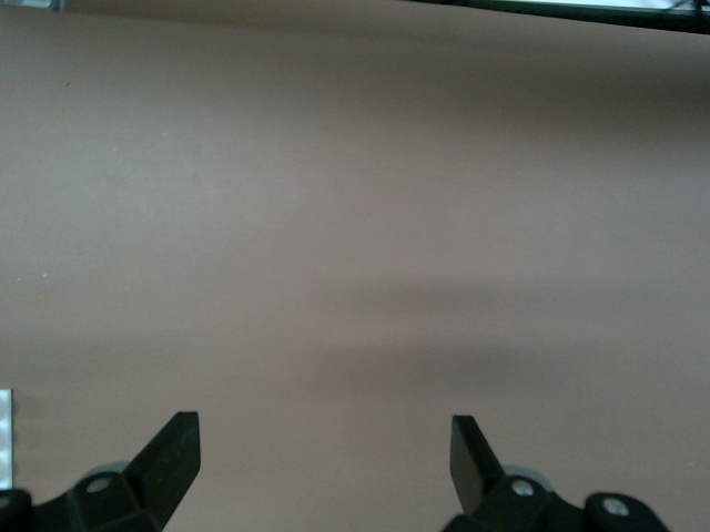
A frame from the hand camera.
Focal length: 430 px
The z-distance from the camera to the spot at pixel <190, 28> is 42 cm.
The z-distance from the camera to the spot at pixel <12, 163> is 41 cm.
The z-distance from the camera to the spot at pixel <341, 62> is 43 cm.
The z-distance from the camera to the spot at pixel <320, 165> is 43 cm.
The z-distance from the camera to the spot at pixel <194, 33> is 42 cm.
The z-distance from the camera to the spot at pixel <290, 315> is 44 cm.
